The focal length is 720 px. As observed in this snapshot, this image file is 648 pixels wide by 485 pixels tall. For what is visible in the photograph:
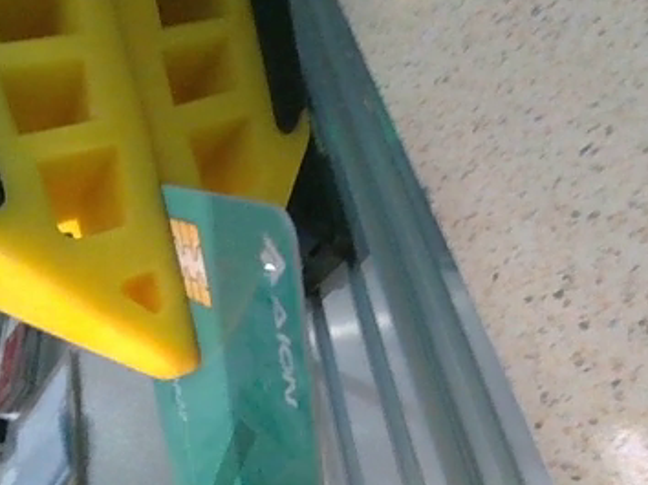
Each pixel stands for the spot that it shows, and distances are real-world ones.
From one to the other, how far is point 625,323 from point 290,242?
0.652ft

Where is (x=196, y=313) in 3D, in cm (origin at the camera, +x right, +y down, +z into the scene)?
(-1.7, 0.9, 9.4)

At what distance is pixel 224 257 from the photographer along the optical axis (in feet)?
0.269

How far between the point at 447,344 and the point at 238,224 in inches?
9.14

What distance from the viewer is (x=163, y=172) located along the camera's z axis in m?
0.092

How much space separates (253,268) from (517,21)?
300 mm

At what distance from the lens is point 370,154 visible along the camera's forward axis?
1.295 ft

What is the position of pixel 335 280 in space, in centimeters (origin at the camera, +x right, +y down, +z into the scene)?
(0.6, 2.0, 37.2)

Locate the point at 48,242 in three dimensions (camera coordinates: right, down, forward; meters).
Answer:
(-0.033, 0.000, 0.083)

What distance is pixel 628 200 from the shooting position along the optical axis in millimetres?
256

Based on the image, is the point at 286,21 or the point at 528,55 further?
the point at 528,55

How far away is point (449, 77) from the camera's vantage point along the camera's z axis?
0.364 metres

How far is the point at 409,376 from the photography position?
30.6 centimetres

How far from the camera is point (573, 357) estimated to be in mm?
248

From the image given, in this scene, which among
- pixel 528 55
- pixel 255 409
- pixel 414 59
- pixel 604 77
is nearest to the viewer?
pixel 255 409

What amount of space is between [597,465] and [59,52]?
207 millimetres

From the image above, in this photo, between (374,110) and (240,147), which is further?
(374,110)

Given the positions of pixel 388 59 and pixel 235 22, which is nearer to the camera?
pixel 235 22

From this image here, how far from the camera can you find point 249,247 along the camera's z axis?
0.251 feet

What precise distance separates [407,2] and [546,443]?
275mm

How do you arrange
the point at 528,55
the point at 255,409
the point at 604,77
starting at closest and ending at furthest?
the point at 255,409
the point at 604,77
the point at 528,55

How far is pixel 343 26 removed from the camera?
18.89 inches

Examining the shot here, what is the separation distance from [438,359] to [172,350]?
217 millimetres
